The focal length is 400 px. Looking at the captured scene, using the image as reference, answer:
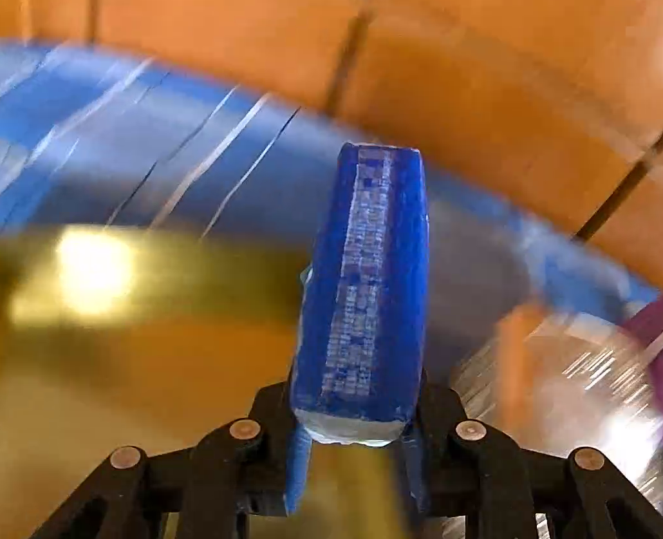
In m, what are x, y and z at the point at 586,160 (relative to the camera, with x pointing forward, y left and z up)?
(0.391, -0.309, 0.129)

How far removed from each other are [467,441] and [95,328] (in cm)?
24.5

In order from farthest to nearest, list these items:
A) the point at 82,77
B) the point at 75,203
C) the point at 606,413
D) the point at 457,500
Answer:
1. the point at 82,77
2. the point at 75,203
3. the point at 606,413
4. the point at 457,500

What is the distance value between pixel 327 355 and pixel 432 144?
1.369ft

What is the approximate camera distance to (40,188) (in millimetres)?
278

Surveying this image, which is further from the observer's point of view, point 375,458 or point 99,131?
point 99,131

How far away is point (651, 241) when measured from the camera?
432mm

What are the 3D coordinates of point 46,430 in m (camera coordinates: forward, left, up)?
(0.181, 0.176, -0.102)

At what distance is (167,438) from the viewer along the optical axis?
204 mm

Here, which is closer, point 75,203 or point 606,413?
point 606,413

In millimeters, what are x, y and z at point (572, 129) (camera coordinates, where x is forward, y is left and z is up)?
(370, -277, 159)

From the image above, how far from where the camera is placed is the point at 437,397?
0.298 ft

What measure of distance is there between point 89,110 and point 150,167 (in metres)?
0.133

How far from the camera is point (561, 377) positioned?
0.595 feet

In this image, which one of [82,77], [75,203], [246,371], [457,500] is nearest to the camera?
[457,500]

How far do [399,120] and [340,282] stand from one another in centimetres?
39.5

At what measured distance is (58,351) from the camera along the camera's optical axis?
213mm

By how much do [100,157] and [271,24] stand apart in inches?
9.39

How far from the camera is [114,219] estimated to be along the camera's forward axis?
282mm

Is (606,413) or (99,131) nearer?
(606,413)

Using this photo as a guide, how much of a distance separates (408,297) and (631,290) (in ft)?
1.741

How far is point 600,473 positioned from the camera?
0.057m

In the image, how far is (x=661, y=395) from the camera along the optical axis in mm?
201
